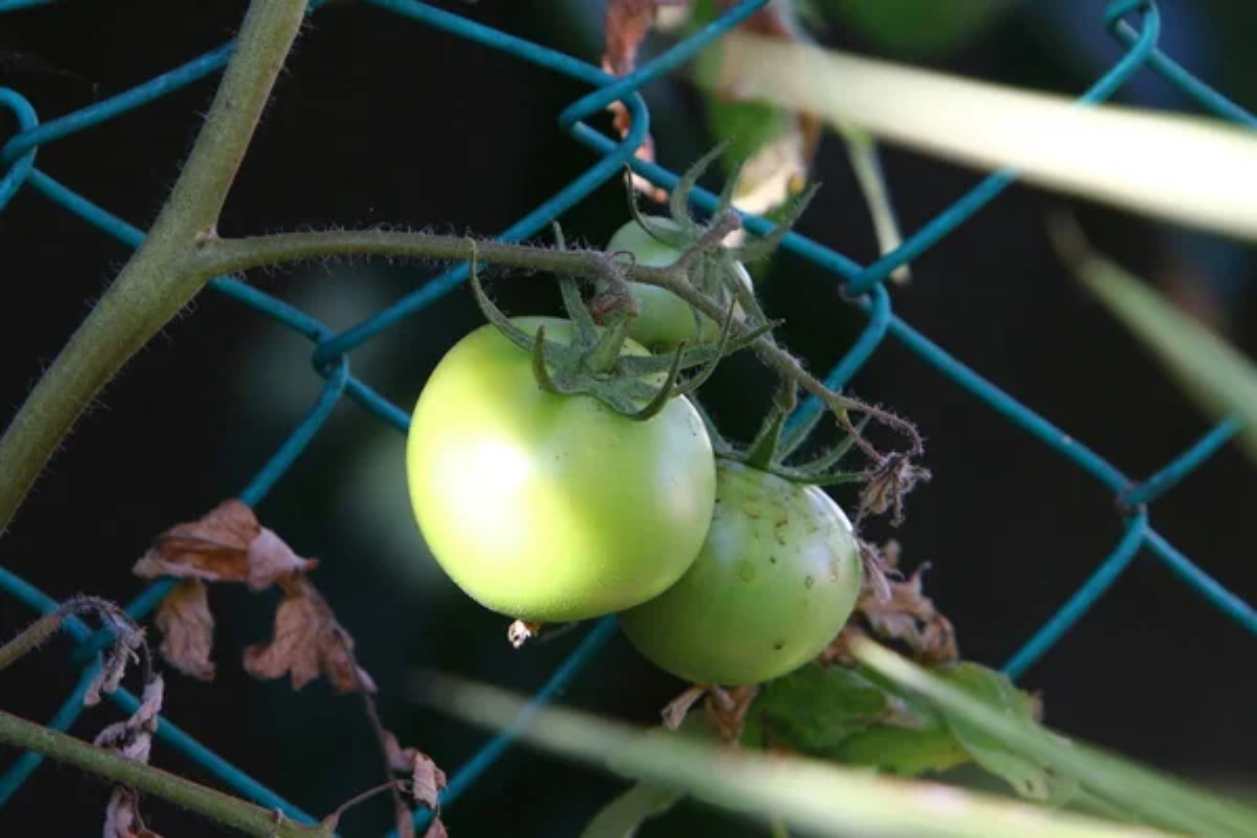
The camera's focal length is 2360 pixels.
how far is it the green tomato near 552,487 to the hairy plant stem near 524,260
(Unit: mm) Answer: 40 mm.
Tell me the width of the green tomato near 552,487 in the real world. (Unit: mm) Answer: 49 mm.
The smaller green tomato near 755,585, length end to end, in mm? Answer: 41 mm.
